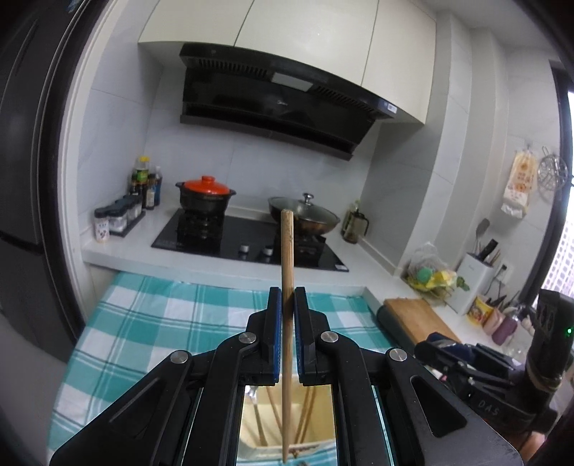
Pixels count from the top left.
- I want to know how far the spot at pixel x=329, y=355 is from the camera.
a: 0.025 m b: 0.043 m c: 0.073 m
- c
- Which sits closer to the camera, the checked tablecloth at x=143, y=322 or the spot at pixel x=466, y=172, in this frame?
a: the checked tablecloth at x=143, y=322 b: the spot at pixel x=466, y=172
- a
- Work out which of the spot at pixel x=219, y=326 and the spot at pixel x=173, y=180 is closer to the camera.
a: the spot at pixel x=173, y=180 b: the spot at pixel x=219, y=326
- b
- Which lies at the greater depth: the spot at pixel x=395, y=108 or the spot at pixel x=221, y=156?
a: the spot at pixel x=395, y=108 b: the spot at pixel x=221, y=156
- b
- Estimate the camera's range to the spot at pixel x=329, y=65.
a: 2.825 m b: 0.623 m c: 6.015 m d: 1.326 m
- b
